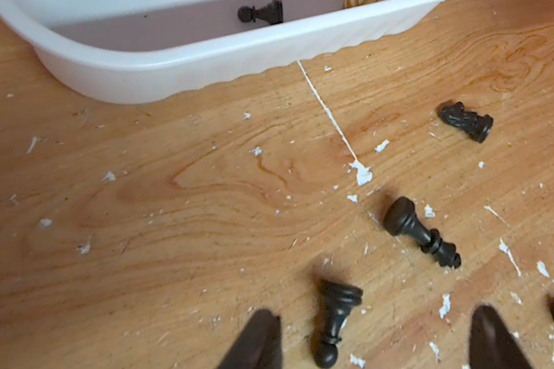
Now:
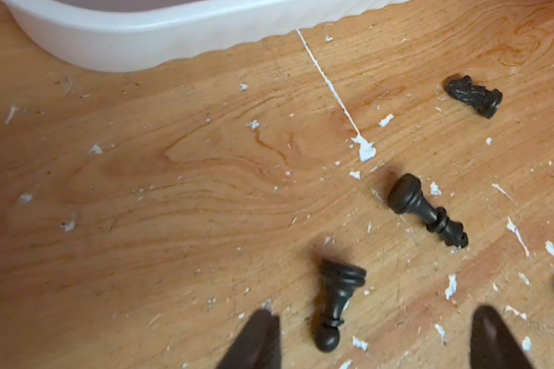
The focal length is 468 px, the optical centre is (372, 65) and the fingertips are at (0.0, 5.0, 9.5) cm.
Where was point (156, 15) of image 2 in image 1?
[167, 54]
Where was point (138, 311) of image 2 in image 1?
[148, 329]
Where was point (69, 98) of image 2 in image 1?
[86, 128]
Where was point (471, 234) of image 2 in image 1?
[464, 254]
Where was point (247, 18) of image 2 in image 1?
[251, 53]
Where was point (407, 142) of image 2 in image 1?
[402, 166]
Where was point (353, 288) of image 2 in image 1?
[350, 307]
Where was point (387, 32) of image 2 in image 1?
[382, 62]
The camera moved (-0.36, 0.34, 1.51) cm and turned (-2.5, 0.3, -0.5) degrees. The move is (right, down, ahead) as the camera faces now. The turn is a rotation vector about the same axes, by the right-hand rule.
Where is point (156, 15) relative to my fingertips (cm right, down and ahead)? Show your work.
Match in image 1: (167, 54)
Lens distortion: small, but non-square pixels can throw off triangulation
Depth ≈ 15.3 cm
Right of the camera = (x - centre x) · depth / focal length = (156 - 372) · 15.3 / 468 = -7.1 cm
Down from the camera = (y - centre y) · depth / focal length = (15 - 65) · 15.3 / 468 = -1.6 cm
From the fingertips = (right, down, depth) - fingertips = (-7.1, -1.6, 15.3) - (0.0, 5.0, 9.5) = (-7.1, -6.6, 5.8) cm
Is that point where the fingertips would close? no
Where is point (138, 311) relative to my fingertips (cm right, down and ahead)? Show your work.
Match in image 1: (148, 329)
Lens distortion: small
With the camera's turn undone = (148, 329) rotated by (2.5, -0.3, 0.5) degrees = (148, 301)
Disparity in x = 148 - 138 = 10 px
Pixels from centre = 148 - 372 = -224 px
Depth = (focal length · move right - pixels from centre · move ahead) / disparity = (468 · (-0.36) - (-224) · 1.51) / 10 = (-168.48 - (-338.24)) / 10 = 169.76 / 10 = 17.0 cm
Right of the camera ≈ -8.5 cm
Down from the camera ≈ 8.4 cm
From the fingertips = (right, down, depth) - fingertips = (-8.5, 8.4, 17.0) - (0.0, 5.0, 9.5) = (-8.5, 3.4, 7.5) cm
Is that point where the fingertips would close? no
